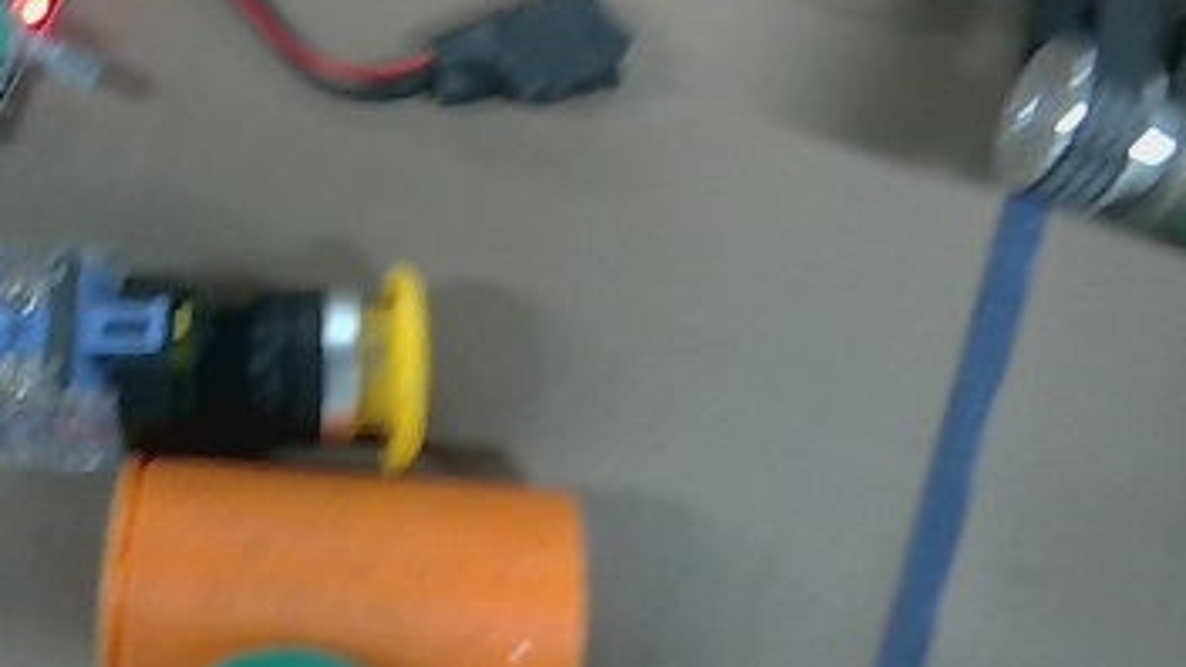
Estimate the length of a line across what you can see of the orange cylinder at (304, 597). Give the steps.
Physical size ~ 7.7 cm
Edges: (101, 583), (585, 617)
Size in pixels = sqrt((585 - 101)**2 + (617 - 583)**2) = 485 px
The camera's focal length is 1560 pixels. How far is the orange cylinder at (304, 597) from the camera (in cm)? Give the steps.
Distance = focal length * physical size / size in pixels = 1560 * 7.7 / 485 = 24.8 cm
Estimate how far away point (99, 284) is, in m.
0.269
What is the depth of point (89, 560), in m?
0.280
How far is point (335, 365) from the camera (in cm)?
27.1
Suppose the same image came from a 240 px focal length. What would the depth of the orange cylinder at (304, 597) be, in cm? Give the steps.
Distance = focal length * physical size / size in pixels = 240 * 7.7 / 485 = 3.8 cm
